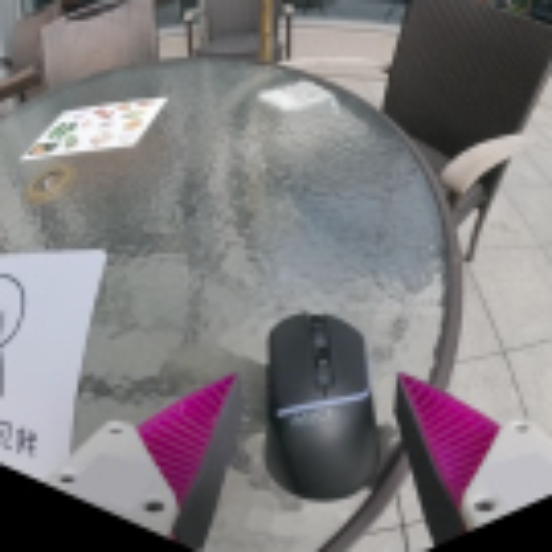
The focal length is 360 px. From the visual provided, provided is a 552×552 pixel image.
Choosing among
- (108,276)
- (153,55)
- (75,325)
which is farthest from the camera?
(153,55)

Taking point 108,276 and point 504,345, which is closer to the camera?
point 108,276

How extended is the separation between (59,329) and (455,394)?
105.8cm

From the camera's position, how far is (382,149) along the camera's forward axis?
392mm

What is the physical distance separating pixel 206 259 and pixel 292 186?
12.1 cm

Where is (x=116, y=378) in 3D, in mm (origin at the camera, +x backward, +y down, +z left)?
(-223, 72, 111)

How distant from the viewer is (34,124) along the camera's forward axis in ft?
1.634

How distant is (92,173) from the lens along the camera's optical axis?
1.239 feet

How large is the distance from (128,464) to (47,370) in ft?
0.621

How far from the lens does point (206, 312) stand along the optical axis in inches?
10.14

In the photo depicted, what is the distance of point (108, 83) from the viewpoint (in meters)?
0.582

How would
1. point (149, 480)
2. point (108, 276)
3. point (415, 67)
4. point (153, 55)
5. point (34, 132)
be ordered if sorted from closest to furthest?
point (149, 480), point (108, 276), point (34, 132), point (415, 67), point (153, 55)

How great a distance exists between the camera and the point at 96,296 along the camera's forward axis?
0.872 ft

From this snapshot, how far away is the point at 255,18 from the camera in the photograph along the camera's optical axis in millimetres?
1969

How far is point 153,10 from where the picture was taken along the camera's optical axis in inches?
41.36

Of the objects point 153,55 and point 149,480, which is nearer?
point 149,480

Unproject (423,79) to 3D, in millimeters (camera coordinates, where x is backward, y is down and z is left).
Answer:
(-917, -602, -447)

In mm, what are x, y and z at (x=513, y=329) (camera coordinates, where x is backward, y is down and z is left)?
(-1073, 214, -841)

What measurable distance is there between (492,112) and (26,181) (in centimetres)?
107.2

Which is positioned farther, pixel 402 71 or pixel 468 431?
pixel 402 71

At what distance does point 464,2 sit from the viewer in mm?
698

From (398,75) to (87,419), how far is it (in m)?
1.187

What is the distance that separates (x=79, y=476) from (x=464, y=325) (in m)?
1.253
